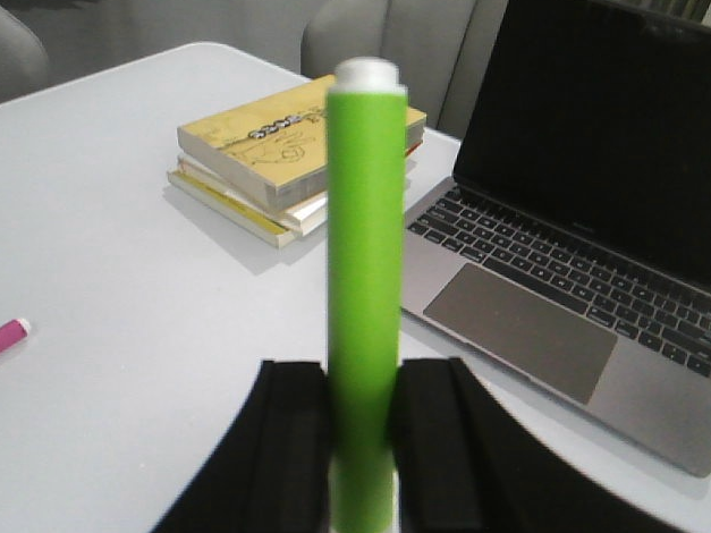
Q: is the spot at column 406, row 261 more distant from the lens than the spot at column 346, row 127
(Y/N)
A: Y.
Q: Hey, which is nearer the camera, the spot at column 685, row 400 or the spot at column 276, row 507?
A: The spot at column 276, row 507.
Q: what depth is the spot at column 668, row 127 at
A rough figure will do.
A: Approx. 19 inches.
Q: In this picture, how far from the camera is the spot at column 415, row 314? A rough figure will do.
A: Approx. 18 inches.
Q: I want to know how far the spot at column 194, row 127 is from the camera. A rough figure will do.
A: Approx. 21 inches.
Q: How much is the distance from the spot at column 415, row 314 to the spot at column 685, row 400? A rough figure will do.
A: Approx. 8 inches.
